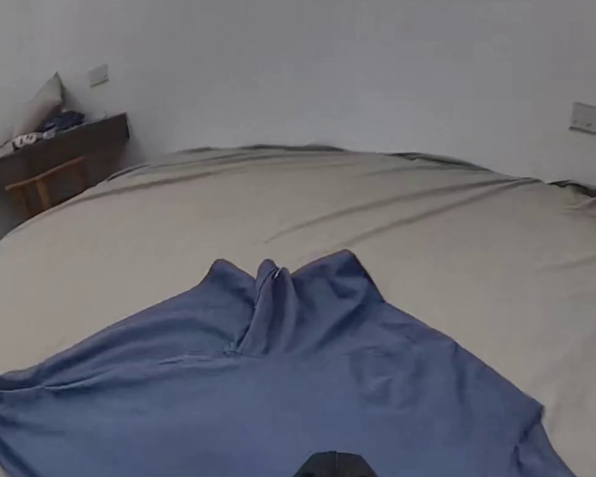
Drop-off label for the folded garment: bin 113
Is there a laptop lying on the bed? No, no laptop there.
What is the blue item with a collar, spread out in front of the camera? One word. Shirt
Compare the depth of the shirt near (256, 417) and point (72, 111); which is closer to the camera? Pretty sure it's the shirt near (256, 417).
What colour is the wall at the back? The wall is white, maybe slightly grey.
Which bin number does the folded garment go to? Bin 113
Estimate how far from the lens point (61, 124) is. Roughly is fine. Point (61, 124) sits about 5 feet away.
